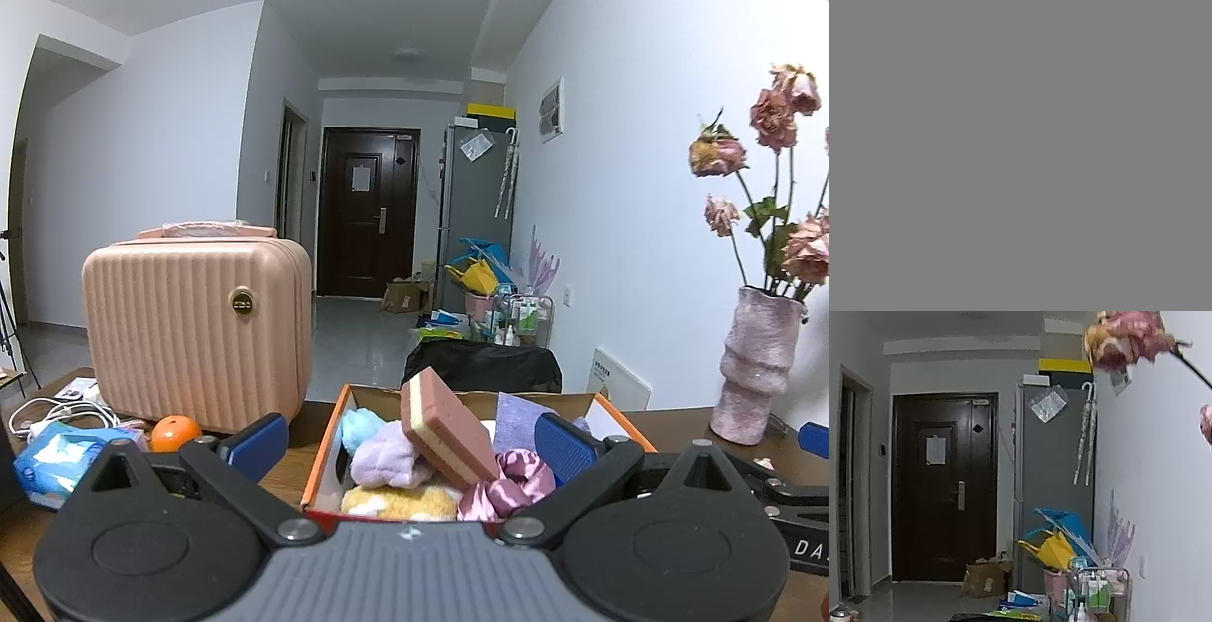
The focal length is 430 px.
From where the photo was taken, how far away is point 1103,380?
2.740m

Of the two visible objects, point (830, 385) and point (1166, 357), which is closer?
point (1166, 357)

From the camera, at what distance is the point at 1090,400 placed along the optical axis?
118.37 inches

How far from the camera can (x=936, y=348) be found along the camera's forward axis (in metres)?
4.534

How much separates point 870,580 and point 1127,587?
274.7 centimetres

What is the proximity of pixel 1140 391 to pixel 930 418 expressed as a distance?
323.1cm

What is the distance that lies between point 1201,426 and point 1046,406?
252.9 centimetres

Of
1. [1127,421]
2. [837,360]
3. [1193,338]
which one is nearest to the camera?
[1193,338]

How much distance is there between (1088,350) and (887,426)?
4575 mm

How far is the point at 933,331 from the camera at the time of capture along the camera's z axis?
435.8 centimetres

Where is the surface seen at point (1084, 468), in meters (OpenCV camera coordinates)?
(0.442, 0.006, 2.992)

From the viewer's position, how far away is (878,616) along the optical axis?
325.2cm

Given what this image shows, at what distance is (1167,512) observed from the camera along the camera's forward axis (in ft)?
4.940

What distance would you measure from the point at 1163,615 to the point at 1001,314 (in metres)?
3.326

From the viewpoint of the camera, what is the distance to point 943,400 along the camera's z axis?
477.7cm

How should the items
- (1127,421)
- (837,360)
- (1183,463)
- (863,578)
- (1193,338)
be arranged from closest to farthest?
1. (1193,338)
2. (1183,463)
3. (1127,421)
4. (837,360)
5. (863,578)

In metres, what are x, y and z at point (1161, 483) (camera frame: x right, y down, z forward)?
(0.532, 0.044, 1.596)

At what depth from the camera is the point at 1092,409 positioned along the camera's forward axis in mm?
2992

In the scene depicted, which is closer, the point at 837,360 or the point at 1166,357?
the point at 1166,357

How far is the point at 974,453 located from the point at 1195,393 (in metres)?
3.625

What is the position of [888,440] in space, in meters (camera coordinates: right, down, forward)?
(-1.445, -0.334, 4.668)

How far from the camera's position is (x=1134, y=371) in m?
2.001

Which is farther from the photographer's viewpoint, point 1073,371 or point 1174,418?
point 1073,371
